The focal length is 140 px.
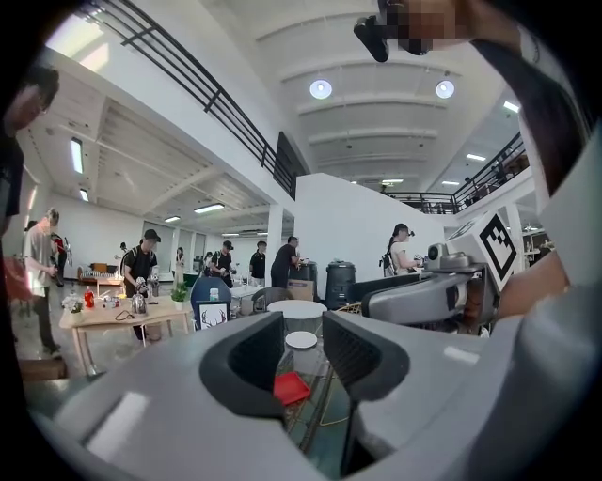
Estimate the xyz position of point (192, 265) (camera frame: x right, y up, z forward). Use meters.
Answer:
(-4.564, -0.993, 4.976)

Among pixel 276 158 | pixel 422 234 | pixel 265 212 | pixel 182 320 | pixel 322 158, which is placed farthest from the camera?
pixel 322 158

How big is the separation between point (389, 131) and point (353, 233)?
410.1 cm

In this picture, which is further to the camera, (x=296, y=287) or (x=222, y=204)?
(x=222, y=204)

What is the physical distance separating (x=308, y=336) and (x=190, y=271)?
21.087ft

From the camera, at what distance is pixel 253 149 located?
8.071 feet

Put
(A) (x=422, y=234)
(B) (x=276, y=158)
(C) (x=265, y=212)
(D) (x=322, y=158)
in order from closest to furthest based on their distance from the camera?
(A) (x=422, y=234) < (B) (x=276, y=158) < (C) (x=265, y=212) < (D) (x=322, y=158)

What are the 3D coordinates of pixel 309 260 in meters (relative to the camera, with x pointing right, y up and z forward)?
(0.169, -0.445, 3.246)

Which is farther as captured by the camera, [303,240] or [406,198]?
[406,198]

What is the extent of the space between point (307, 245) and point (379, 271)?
5.799 feet

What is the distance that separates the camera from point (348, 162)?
5.390m

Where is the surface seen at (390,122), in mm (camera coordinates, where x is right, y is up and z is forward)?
(2897, 3922, 3386)

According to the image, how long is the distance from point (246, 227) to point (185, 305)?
15.485 ft

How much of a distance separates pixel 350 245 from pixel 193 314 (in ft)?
9.884

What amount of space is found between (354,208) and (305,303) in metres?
2.690

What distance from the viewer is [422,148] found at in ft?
12.876

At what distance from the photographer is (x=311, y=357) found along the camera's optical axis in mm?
493

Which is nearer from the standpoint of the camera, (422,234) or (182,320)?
(182,320)

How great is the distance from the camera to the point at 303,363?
17.97 inches

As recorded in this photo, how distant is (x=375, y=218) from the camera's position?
3.022 m

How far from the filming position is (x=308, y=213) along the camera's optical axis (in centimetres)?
360.9

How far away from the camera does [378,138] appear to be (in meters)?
4.120

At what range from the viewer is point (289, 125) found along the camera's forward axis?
3479 millimetres
